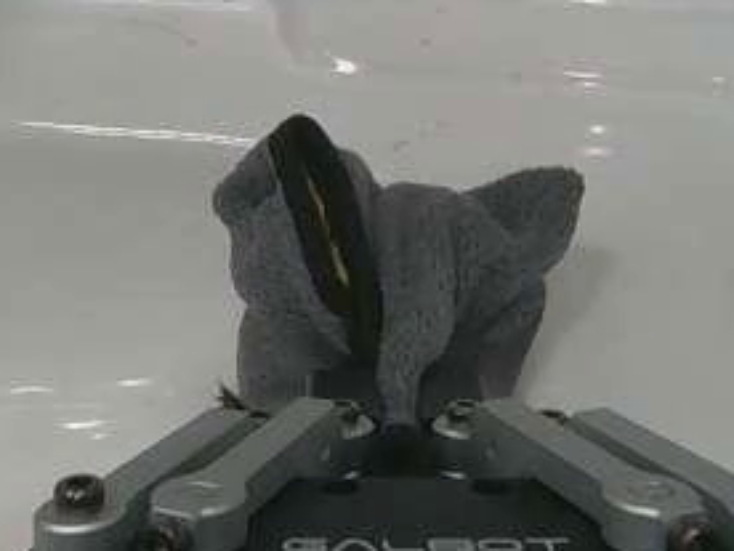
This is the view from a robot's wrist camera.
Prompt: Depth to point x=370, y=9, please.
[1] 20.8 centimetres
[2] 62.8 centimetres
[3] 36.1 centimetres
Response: 3

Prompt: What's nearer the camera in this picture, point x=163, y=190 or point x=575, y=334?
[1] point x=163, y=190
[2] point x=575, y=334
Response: 2

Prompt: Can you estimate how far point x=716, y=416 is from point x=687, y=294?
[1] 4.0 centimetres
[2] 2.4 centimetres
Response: 1

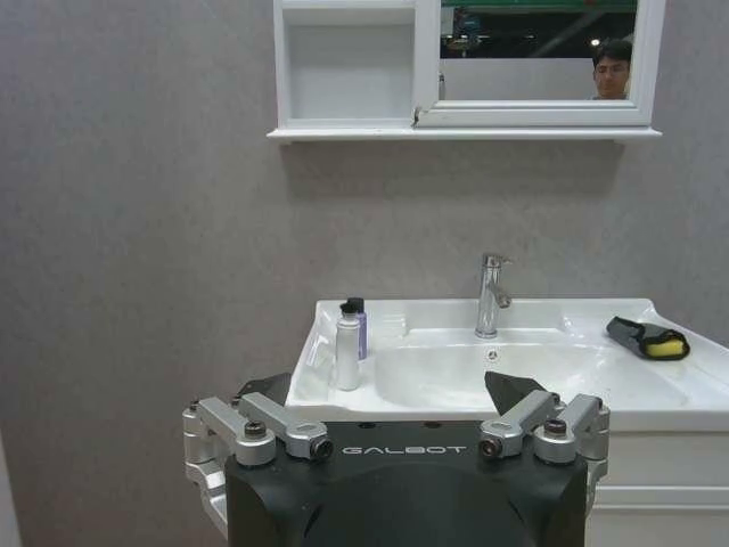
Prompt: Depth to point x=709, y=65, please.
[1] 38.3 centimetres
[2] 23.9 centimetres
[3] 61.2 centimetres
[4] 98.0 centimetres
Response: 4

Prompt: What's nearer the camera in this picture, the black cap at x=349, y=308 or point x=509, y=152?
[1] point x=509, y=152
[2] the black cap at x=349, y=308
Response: 2

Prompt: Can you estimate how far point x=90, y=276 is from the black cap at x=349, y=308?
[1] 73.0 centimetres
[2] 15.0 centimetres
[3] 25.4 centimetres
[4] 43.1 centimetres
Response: 1

